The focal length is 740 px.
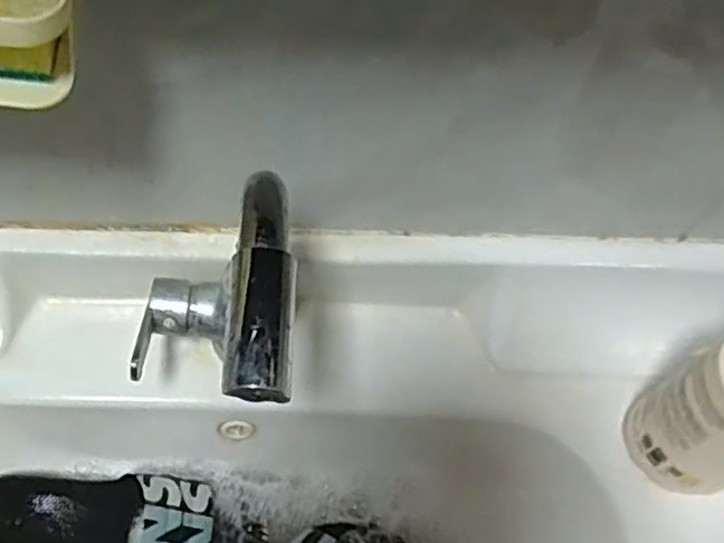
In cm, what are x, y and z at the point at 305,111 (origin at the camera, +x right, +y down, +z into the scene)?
(-3.8, -9.9, 47.1)

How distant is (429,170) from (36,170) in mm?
271

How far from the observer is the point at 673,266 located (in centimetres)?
62.7

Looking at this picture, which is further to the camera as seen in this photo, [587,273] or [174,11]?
[587,273]

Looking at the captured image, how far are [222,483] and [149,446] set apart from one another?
0.259ft

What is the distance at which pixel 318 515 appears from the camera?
63.5 centimetres

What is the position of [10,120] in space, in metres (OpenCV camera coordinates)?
(-0.223, -0.098, 0.441)

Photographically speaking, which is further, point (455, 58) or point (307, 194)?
point (307, 194)

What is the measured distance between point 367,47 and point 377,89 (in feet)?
0.105

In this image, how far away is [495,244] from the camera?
0.598 meters

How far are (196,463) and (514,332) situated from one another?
282 mm

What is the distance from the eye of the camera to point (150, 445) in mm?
643

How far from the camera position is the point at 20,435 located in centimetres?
56.7

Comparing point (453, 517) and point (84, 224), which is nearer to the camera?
point (84, 224)

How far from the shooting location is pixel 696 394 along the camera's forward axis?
522mm

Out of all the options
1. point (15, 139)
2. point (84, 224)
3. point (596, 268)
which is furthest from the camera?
point (596, 268)

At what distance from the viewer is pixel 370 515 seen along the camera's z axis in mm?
641

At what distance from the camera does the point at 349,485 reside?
0.651m

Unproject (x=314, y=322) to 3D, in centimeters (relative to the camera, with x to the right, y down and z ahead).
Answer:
(-4.3, 4.3, 61.9)

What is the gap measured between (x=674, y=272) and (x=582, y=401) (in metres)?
0.117

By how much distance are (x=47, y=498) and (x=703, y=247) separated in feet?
1.766

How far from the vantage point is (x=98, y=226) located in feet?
1.787

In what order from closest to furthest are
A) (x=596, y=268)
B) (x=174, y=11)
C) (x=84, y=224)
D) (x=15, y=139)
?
(x=174, y=11), (x=15, y=139), (x=84, y=224), (x=596, y=268)
